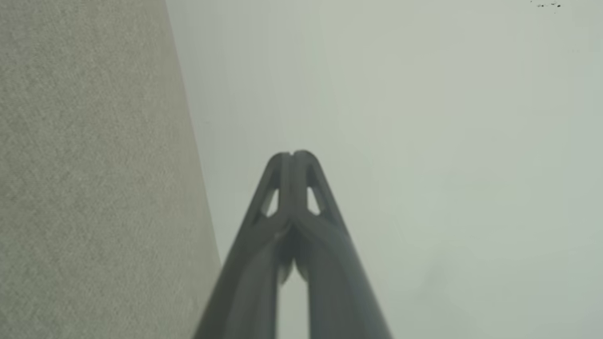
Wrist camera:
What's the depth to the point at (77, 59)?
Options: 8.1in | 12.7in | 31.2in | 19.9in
8.1in

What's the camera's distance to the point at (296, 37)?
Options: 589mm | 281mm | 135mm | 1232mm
589mm

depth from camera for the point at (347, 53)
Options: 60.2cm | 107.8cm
60.2cm

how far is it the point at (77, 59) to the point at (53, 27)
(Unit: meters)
0.023m

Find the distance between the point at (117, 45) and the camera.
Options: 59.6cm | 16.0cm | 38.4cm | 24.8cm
24.8cm

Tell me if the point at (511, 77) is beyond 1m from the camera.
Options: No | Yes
No

